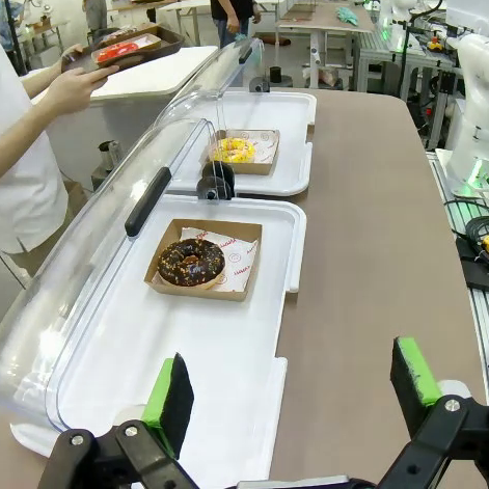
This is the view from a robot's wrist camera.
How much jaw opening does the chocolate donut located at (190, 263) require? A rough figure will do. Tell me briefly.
0.09 m, roughly.
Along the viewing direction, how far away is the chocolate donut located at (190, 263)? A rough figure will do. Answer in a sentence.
That's 0.51 m.
